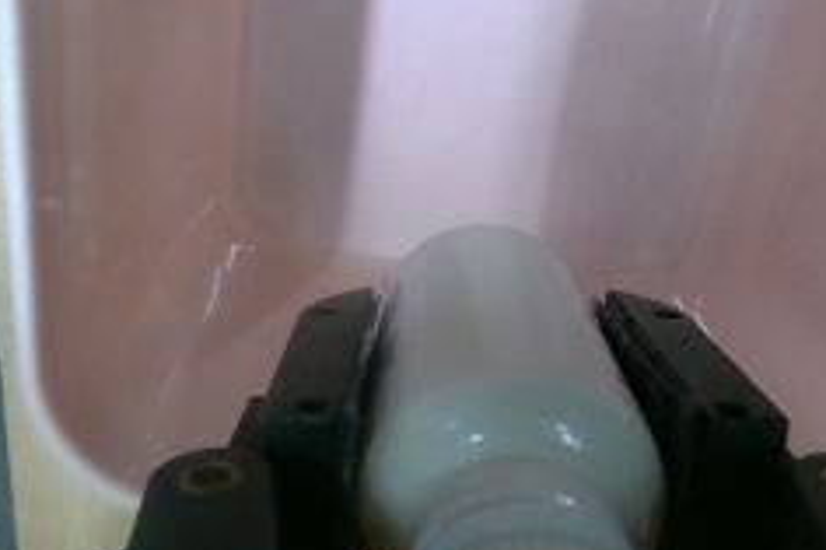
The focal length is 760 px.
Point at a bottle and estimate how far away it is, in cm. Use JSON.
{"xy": [512, 474], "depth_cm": 6.9}
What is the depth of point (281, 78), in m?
0.214
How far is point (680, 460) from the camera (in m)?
0.076
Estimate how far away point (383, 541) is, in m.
0.076
